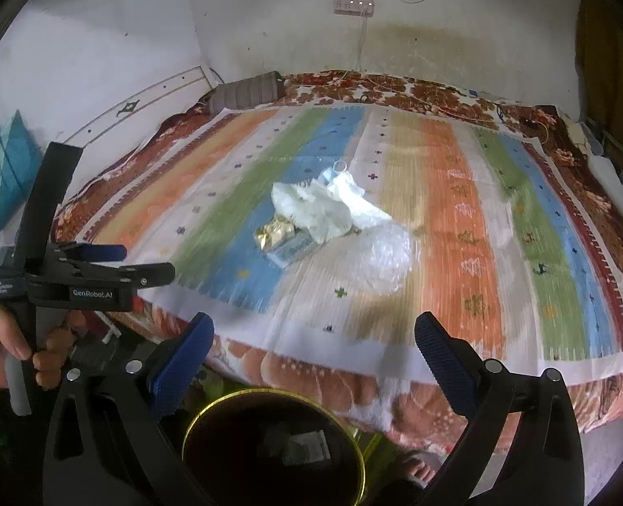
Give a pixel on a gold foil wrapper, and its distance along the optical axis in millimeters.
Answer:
[275,234], 354 millimeters

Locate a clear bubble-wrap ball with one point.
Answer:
(384, 257)

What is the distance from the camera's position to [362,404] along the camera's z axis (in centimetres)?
25.1

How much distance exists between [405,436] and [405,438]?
0.011 meters

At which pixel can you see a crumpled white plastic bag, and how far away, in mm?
(317,208), 360 mm

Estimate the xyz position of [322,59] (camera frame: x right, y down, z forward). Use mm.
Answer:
(52, -962, 977)

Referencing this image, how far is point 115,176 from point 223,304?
802mm

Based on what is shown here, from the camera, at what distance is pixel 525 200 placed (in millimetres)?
399

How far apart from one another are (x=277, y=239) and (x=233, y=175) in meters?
0.300

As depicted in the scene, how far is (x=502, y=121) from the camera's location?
26.66 inches

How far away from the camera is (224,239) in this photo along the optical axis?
41.9cm

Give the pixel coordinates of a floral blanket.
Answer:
(397, 89)

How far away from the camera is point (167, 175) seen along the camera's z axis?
631 millimetres

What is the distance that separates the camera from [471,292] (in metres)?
0.298

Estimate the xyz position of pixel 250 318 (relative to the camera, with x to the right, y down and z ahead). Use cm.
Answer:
(-7.9, 8.5, 31.1)

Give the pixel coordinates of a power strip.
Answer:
(353, 3)

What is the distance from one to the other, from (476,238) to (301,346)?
33.2 cm

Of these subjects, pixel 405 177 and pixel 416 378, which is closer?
pixel 416 378

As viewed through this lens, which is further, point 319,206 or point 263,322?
point 319,206

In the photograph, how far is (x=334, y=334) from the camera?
28.3 centimetres

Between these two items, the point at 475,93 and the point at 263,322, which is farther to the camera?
the point at 475,93

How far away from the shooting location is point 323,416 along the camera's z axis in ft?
0.885
